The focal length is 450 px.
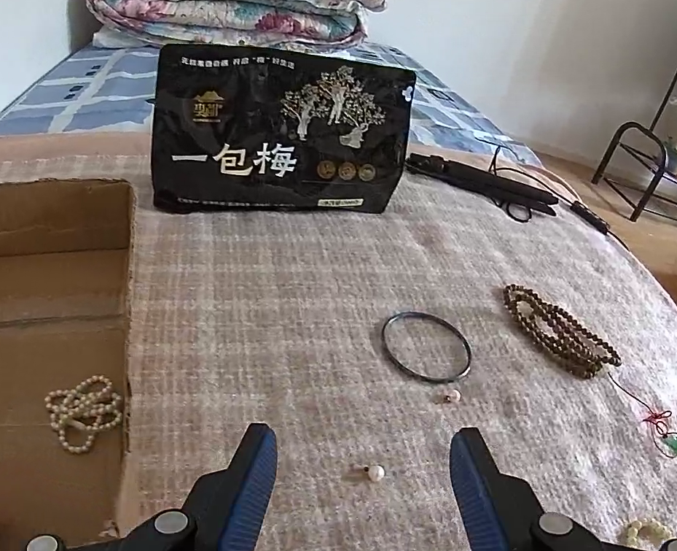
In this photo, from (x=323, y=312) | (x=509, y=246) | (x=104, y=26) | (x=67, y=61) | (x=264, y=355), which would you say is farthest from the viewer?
(x=104, y=26)

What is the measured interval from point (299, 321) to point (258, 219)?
0.13m

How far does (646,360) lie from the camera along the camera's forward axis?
0.37 meters

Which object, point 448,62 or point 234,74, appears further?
point 448,62

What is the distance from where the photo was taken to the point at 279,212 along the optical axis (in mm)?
426

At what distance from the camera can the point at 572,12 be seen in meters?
1.52

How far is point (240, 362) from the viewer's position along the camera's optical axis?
0.908 feet

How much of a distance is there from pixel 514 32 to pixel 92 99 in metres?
1.64

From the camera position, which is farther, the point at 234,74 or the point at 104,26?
the point at 104,26

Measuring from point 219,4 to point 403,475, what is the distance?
43.32 inches

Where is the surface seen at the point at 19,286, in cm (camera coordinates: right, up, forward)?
(-23.6, -0.1, 27.1)

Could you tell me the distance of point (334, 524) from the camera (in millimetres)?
205

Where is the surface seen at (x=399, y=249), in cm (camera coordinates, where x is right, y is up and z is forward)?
(5.6, 2.5, 41.2)

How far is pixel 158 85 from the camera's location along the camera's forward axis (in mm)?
328

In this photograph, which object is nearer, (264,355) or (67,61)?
(264,355)

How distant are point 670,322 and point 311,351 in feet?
1.45

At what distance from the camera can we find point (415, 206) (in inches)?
19.30

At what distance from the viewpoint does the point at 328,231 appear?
410 millimetres

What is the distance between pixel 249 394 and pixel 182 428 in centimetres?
4.7

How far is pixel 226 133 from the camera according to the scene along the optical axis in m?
0.36

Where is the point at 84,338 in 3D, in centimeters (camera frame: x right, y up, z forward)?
(-16.3, -3.6, 25.3)

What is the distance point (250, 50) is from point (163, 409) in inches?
11.20

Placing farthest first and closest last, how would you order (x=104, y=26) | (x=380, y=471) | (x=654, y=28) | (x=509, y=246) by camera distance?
(x=654, y=28), (x=104, y=26), (x=509, y=246), (x=380, y=471)
